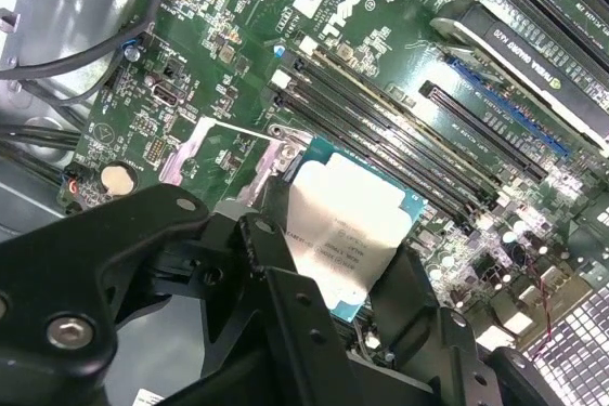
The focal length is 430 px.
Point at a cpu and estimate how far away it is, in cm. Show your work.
Pixel: (346, 238)
Edges: (288, 201), (387, 264)
Apparent size = √((387 - 288)² + (264 - 201)²) = 117 px
Physical size ≈ 4.0 cm
Depth = focal length × physical size / apparent size = 430 × 4.0 / 117 = 14.7 cm
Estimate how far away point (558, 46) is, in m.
0.23
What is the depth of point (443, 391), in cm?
9.1
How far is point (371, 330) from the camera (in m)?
0.31
